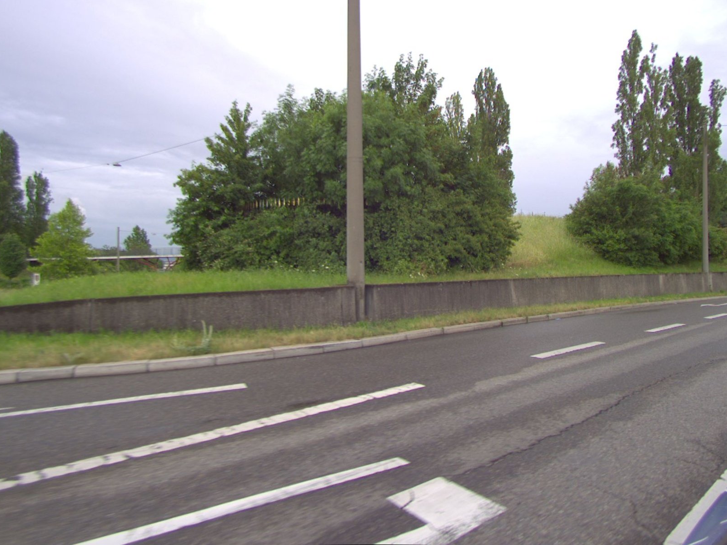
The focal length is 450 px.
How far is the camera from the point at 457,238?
1669 centimetres

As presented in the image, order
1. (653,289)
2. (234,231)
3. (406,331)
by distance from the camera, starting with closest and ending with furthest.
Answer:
(406,331), (234,231), (653,289)

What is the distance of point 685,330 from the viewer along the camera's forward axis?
11.5 meters

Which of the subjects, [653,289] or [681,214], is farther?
[681,214]

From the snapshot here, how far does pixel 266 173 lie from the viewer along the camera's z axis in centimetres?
1757

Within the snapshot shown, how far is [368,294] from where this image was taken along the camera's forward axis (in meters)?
11.8

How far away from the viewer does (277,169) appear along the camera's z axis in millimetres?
17935

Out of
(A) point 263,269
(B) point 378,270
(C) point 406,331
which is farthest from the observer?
(B) point 378,270

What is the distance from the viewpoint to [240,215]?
19064 millimetres

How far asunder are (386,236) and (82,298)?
964 centimetres

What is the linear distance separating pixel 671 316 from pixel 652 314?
0.74 m

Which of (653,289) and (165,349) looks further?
(653,289)

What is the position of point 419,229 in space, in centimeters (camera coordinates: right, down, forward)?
(192, -145, 1546)

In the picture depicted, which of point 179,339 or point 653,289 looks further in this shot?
point 653,289

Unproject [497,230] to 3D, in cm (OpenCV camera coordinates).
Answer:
(544, -165, 1811)

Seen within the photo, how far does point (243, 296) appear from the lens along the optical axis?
974 cm

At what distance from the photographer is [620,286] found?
71.0 ft

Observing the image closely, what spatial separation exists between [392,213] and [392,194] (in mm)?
684

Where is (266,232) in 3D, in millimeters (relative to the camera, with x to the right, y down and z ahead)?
(-3408, -1352, 15859)

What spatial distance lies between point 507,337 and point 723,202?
4496 centimetres

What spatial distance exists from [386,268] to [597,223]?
17629 millimetres

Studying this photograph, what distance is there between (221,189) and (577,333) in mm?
13417

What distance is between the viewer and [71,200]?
62.7m
